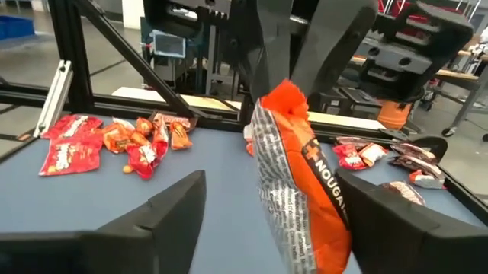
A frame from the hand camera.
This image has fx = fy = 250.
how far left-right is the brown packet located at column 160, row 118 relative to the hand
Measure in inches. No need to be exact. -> Left 7 in.
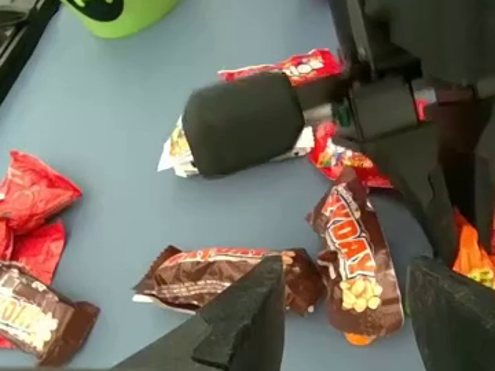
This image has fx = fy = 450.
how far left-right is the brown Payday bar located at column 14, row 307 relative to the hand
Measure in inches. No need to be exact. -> Left 7 in.
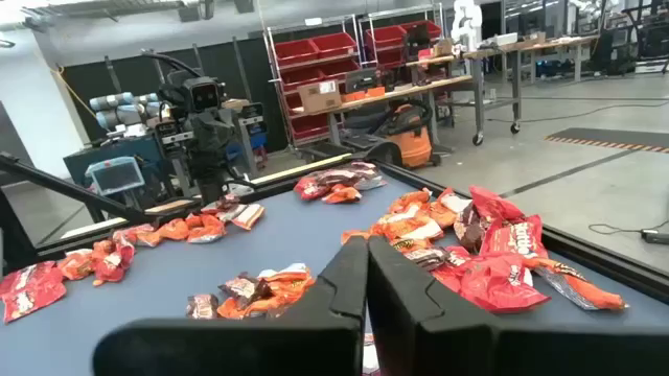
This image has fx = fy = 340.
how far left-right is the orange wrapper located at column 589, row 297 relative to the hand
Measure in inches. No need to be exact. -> Right 8 in.
